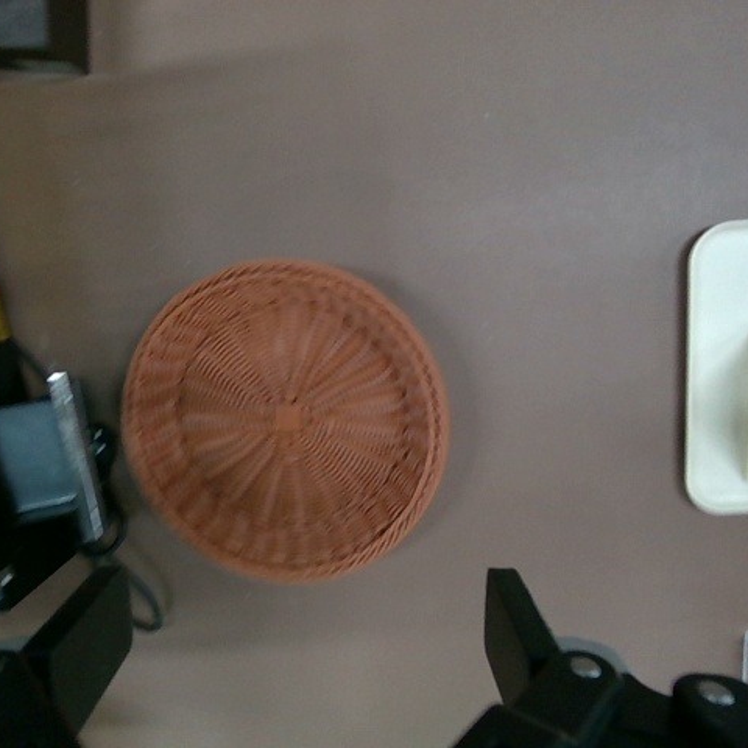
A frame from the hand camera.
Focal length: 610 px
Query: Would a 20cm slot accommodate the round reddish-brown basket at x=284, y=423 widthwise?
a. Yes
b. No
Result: b.
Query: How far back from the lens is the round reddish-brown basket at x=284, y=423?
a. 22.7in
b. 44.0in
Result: a.
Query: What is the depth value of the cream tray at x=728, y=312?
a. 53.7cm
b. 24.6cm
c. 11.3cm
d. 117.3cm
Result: a.
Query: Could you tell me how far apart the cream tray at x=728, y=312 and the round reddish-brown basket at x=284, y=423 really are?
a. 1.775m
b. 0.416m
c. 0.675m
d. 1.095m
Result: b.
